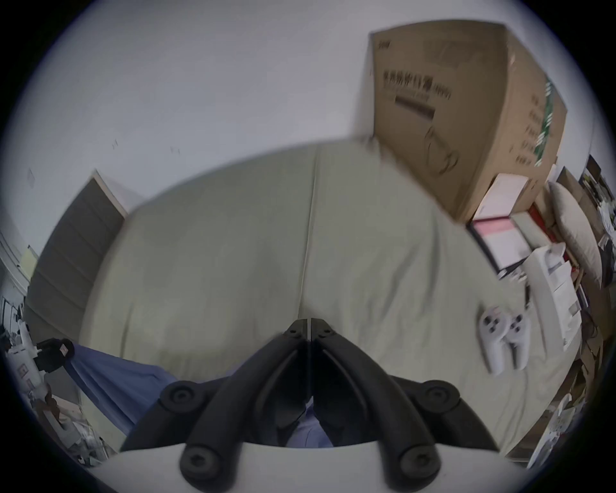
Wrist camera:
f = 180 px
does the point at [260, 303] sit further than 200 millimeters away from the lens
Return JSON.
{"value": true}

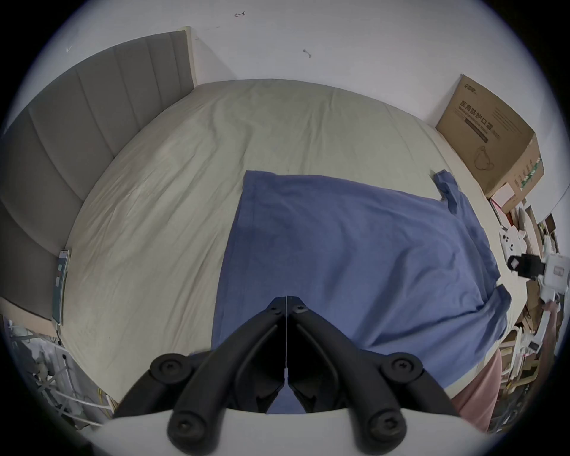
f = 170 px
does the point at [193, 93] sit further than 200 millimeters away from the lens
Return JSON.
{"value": true}

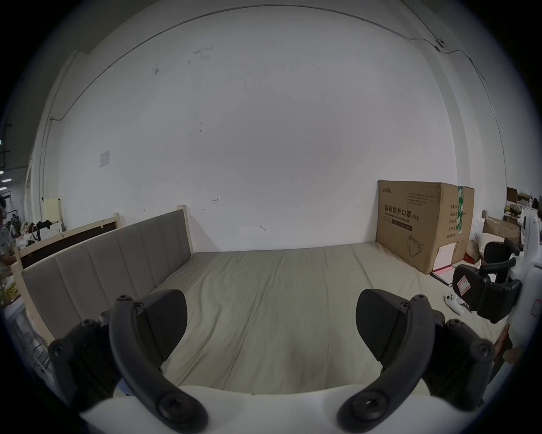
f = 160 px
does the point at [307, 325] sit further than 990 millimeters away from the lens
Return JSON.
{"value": false}

